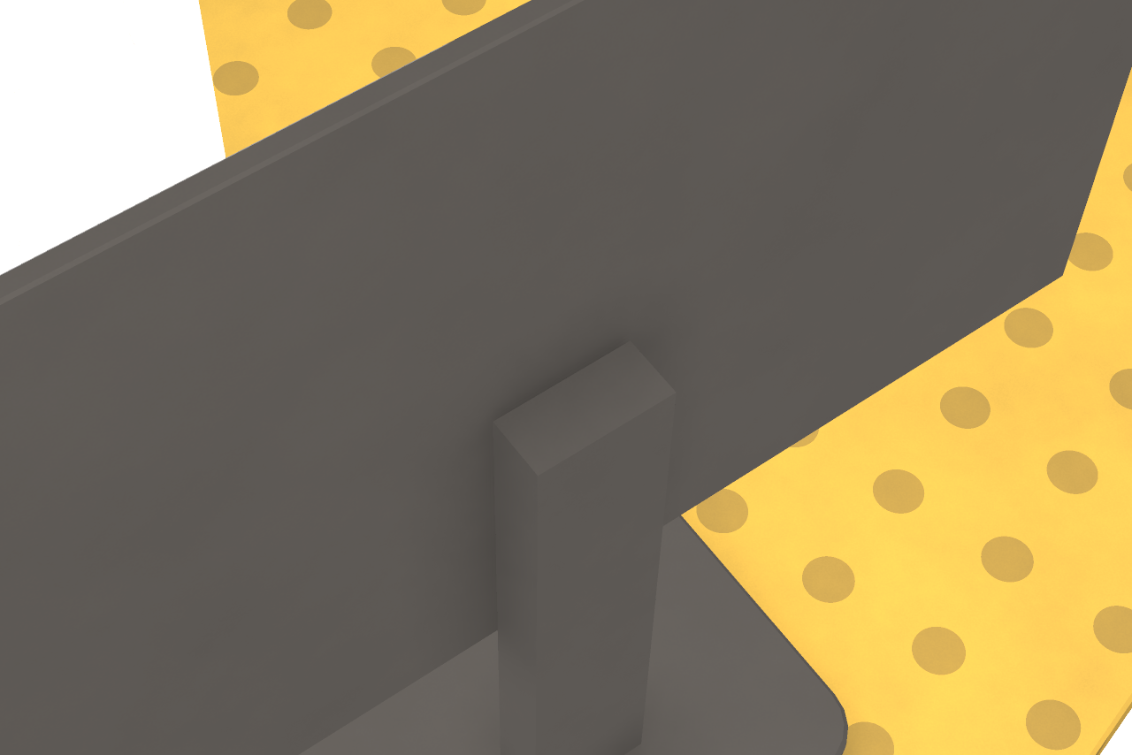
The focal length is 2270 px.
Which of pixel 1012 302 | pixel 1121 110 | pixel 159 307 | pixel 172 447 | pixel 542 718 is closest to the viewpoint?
pixel 159 307

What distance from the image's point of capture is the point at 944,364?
3.554ft

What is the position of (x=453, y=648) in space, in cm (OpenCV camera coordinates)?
(-4.2, 10.0, 84.0)

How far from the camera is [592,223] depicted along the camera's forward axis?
68.1 cm

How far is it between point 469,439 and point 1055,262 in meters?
0.32

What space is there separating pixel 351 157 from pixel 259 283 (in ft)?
0.14

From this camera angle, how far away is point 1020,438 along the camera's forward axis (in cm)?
106.1

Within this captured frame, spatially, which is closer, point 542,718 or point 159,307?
point 159,307

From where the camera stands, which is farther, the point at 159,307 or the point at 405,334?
the point at 405,334

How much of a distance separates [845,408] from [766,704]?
14.5 cm

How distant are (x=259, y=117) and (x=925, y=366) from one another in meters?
0.36

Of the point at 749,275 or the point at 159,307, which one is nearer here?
the point at 159,307

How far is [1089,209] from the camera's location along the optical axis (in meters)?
1.14

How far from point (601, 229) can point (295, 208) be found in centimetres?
13.1

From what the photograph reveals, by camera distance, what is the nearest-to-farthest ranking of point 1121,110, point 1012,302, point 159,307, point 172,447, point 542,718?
point 159,307 < point 172,447 < point 542,718 < point 1012,302 < point 1121,110

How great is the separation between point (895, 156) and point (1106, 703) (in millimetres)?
327

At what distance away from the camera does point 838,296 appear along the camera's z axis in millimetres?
827

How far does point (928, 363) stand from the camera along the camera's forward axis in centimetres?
108.3

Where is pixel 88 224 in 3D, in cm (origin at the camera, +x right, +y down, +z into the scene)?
(-20.0, -6.4, 95.2)

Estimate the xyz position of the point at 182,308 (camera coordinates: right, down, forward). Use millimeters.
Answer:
(-99, -18, 585)

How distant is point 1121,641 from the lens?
100.2cm

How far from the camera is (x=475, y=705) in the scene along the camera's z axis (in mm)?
969

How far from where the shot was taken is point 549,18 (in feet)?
1.94
